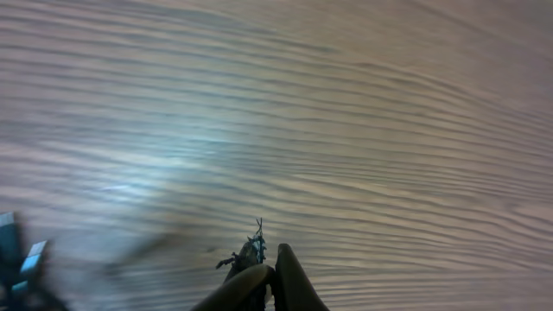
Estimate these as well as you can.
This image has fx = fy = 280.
proximity winner the spot at (409, 91) vs the spot at (65, 194):
the spot at (65, 194)
the spot at (303, 167) distance from lens:
9.2 inches
the spot at (518, 288) depth (from camera):
11.8 inches
the spot at (178, 122) observed depth:
8.0 inches
the spot at (128, 177) depth estimate:
7.4 inches
the spot at (129, 217) observed depth:
7.3 inches
